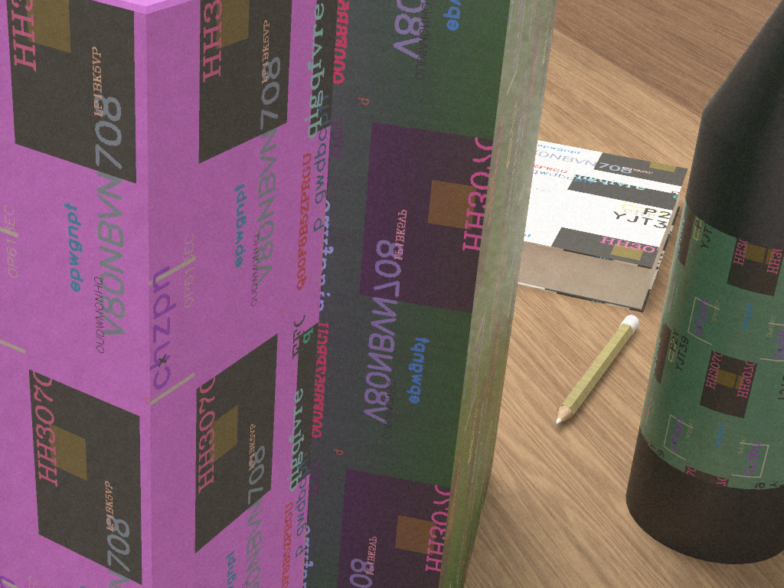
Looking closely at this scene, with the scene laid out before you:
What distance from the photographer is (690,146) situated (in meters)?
1.018

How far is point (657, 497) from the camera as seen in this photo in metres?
0.562

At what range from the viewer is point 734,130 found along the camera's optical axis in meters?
0.486

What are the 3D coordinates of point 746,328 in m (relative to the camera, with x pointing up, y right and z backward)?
(-0.014, 0.140, -0.507)

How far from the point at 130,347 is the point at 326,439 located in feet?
0.545

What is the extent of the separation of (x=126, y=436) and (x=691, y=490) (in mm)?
376

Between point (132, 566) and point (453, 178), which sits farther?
point (453, 178)

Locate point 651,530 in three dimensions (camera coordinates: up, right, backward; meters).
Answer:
(-0.104, 0.115, -0.570)

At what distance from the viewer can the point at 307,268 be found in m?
0.246

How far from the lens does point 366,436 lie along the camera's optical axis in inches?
14.46

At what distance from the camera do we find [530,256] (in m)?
0.771

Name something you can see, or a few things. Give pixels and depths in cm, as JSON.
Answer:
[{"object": "pencil", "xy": [596, 369], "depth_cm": 68.1}]

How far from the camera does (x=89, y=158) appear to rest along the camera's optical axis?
0.198 m

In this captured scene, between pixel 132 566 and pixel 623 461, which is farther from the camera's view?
pixel 623 461

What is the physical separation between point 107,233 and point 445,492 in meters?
0.190

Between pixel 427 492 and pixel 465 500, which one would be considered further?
pixel 465 500

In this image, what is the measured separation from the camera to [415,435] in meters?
0.364

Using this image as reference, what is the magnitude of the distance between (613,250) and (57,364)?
22.66 inches
